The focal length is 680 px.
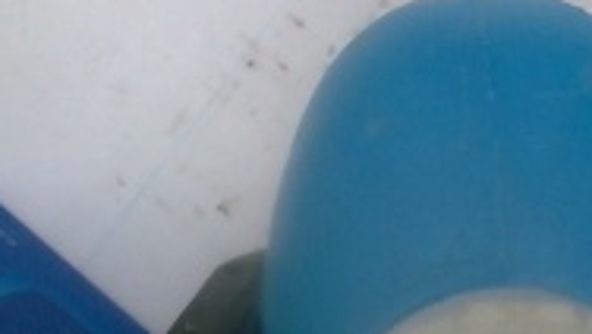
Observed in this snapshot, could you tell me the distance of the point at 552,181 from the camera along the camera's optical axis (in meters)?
0.069

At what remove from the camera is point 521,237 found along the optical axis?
0.215 ft

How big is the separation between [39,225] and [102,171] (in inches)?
1.80

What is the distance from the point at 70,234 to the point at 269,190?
110mm

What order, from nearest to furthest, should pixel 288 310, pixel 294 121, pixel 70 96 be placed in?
pixel 288 310
pixel 294 121
pixel 70 96

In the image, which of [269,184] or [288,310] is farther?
[269,184]

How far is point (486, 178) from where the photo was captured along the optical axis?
0.229 feet

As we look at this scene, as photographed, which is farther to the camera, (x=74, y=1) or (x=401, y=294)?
(x=74, y=1)

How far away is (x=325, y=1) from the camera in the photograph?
355 millimetres

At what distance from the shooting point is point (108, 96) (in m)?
0.379

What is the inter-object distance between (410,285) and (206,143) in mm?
306

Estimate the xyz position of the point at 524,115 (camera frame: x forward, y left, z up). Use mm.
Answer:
(74, -25, 6)

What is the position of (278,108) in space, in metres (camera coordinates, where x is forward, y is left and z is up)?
(0.359, 0.007, 0.029)

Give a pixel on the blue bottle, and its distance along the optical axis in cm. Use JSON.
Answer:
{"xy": [495, 206], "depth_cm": 6.8}

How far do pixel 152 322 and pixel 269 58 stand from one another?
151 millimetres

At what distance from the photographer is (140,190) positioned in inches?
14.74

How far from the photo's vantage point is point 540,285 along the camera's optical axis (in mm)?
63

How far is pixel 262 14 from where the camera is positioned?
36.2 cm
